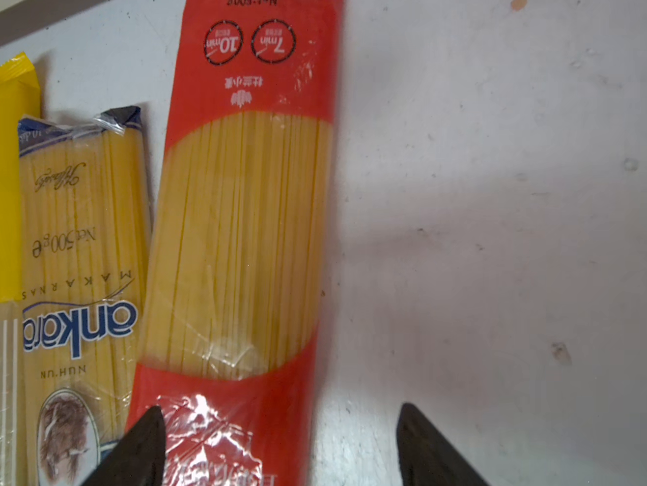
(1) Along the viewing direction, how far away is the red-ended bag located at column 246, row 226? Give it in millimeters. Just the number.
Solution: 143
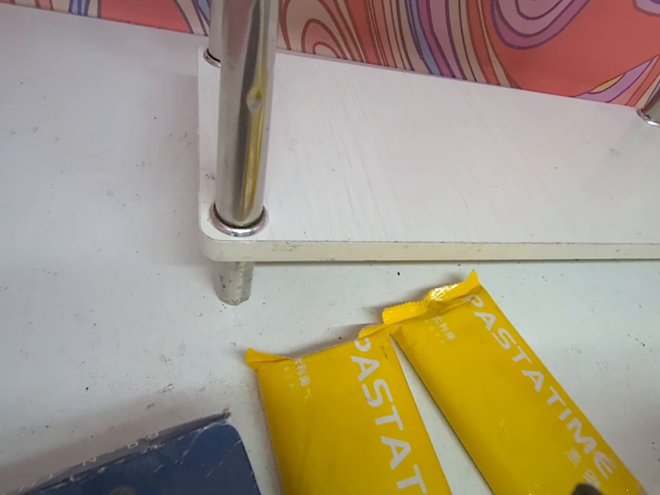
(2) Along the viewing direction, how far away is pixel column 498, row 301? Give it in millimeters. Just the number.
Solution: 331
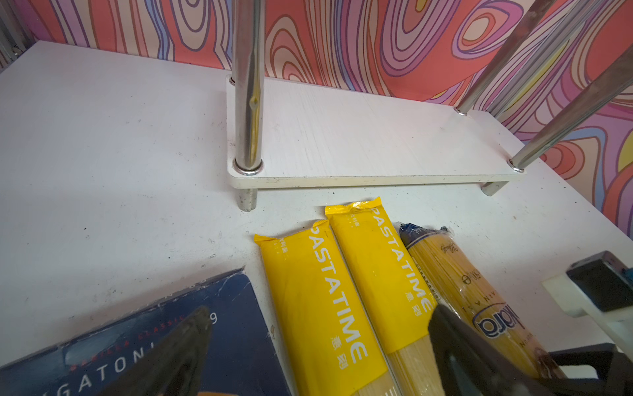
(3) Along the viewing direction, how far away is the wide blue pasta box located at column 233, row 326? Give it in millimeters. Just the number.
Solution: 147
